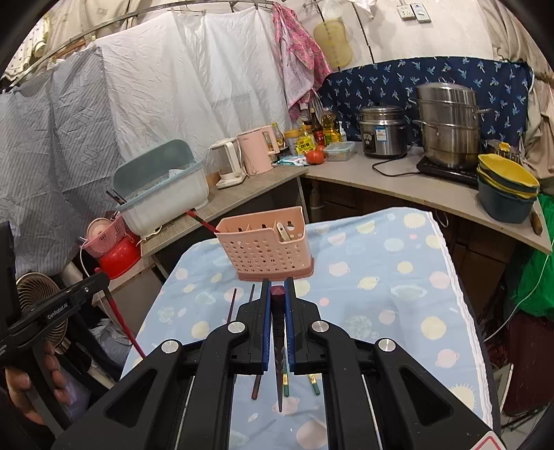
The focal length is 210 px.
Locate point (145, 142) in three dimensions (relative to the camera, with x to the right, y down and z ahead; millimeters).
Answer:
(-651, -446, 840)

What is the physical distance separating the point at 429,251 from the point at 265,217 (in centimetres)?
37.9

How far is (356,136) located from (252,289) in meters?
1.33

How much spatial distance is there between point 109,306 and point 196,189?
25.15 inches

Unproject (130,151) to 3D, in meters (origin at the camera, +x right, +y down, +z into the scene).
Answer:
(-0.720, -0.397, 0.810)

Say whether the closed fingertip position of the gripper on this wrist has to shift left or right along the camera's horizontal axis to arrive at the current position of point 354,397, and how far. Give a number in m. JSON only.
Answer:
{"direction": "right", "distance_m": 0.018}

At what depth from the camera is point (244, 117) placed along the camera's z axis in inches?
44.06

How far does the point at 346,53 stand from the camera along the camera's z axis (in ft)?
3.28

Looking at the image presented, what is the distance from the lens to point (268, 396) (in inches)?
10.46

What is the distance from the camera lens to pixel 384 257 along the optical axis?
43.2 cm

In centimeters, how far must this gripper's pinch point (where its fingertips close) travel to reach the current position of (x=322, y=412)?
24.7

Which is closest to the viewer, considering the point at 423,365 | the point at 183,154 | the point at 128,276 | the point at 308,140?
the point at 423,365

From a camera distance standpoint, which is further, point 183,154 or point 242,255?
point 183,154

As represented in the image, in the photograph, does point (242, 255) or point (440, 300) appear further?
point (242, 255)

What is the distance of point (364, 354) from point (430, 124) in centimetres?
84.2

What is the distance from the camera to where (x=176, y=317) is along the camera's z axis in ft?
1.50

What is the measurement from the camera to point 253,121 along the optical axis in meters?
1.16

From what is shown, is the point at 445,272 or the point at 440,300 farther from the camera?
the point at 445,272

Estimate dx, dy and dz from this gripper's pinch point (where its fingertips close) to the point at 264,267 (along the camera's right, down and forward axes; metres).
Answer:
(-0.033, 0.039, 0.344)

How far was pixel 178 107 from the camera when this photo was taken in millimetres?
857

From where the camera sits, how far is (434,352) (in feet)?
0.75

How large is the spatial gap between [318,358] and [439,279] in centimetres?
41.2

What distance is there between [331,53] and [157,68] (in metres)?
1.13

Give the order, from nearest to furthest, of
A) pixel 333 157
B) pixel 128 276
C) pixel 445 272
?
pixel 445 272, pixel 128 276, pixel 333 157

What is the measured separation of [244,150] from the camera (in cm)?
101.5

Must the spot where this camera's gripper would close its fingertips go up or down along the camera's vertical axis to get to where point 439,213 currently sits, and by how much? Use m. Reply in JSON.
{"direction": "up", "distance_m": 0.100}

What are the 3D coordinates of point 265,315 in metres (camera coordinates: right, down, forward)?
(-0.006, 0.034, 0.084)
